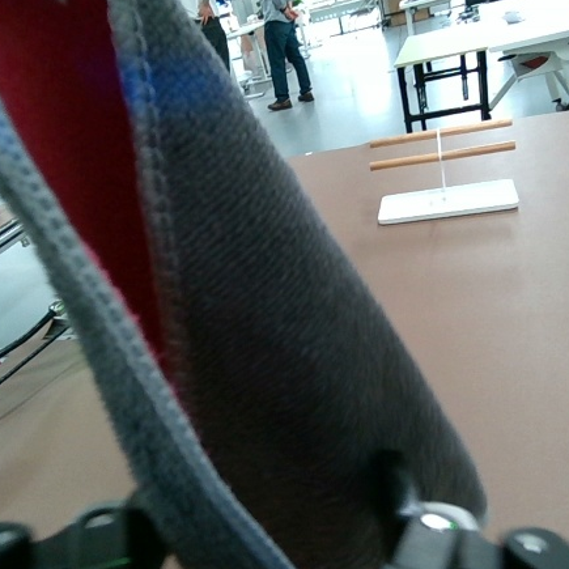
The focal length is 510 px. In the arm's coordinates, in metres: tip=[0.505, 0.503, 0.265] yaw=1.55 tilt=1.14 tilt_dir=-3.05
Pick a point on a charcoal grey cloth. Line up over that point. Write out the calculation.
Charcoal grey cloth: at (296, 378)
Going straight down, the gripper lands at: (285, 472)
Gap right in the image ≈ 0.017 m
Gap up in the image ≈ -0.011 m (measured in the arm's xy plane; from this camera angle, the point appears above the landing spot)
Image right, in the arm's axes = (cos(yaw), sin(yaw)) = (cos(1.55), sin(1.55)) = (0.021, 1.000)
Image up, in the arm's axes = (-sin(yaw), cos(yaw)) = (-1.000, 0.021)
Move = gap right * image right + gap up * image up = 0.017 * (0.021, 1.000) + (-0.011) * (-1.000, 0.021) = (0.011, 0.017) m
Goal = tip + move = (0.505, 0.503) + (0.011, 0.017) = (0.516, 0.520) m
Length of the move = sqrt(0.011^2 + 0.017^2) = 0.02025 m
Lined up to begin with (within 0.02 m)? 0.02025 >= 0.02, so no
